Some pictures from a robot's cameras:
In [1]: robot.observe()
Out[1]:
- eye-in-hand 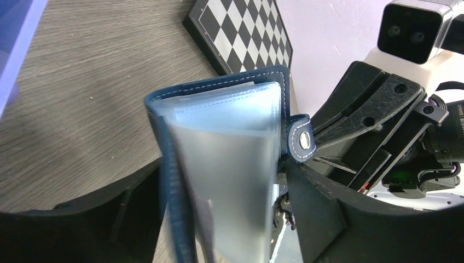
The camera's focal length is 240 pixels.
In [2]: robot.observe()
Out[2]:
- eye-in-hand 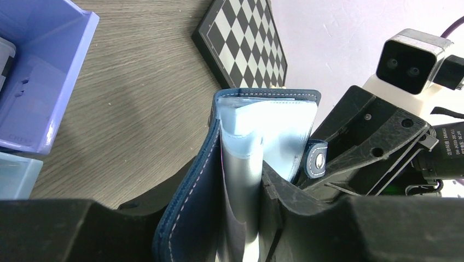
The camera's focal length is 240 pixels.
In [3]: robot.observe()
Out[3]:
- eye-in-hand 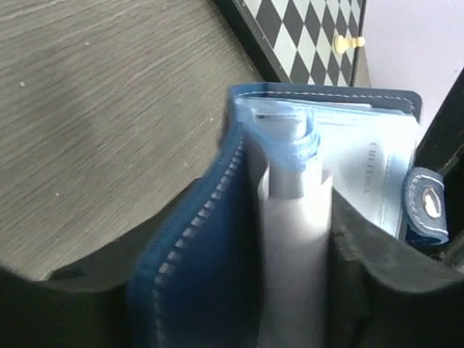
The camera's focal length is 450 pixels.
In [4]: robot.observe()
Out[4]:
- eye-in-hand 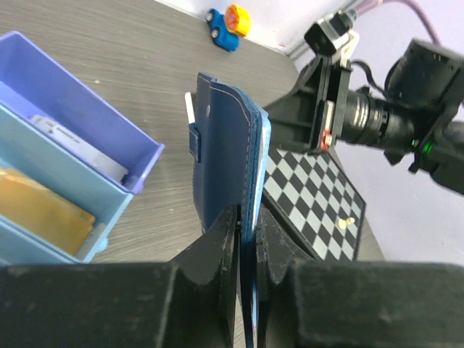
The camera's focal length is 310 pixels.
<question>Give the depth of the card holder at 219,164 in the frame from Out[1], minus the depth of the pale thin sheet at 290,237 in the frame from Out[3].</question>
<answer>24mm.</answer>
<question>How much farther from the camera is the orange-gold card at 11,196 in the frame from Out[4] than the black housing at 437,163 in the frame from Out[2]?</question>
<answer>41mm.</answer>
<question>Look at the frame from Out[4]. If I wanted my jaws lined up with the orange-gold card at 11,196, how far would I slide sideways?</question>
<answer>Left: 203mm.</answer>
